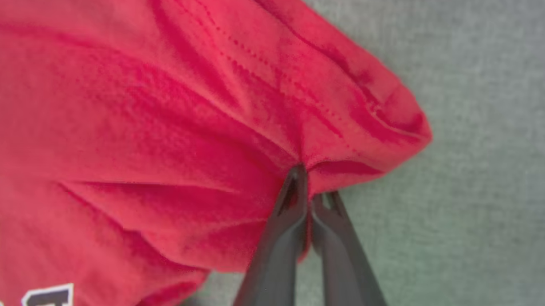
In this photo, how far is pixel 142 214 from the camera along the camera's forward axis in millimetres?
108

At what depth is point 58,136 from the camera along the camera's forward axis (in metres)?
0.11

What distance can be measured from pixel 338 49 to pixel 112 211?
10.1 centimetres

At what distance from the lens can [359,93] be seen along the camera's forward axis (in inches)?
3.47

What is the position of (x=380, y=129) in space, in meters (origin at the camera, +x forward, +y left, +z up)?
(0.088, -0.035, 0.008)

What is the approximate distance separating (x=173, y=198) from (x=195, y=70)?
4.7cm

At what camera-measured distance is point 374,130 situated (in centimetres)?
8.8

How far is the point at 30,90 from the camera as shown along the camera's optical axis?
0.360ft

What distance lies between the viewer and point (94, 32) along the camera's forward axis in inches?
3.97

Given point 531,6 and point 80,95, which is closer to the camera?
point 531,6

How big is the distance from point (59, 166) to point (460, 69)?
147 millimetres

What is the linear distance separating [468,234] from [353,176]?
51mm

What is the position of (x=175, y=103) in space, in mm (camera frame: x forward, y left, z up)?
(103, 34, 18)

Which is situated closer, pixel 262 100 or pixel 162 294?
pixel 262 100

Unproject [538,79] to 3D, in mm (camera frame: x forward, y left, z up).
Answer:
(82, -90, 25)

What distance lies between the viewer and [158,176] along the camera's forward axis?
104 mm

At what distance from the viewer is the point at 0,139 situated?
112mm

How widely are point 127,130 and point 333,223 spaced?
0.263 feet

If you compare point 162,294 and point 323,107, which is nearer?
point 323,107

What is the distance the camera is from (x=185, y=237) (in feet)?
0.35

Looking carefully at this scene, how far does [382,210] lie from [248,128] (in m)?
0.06
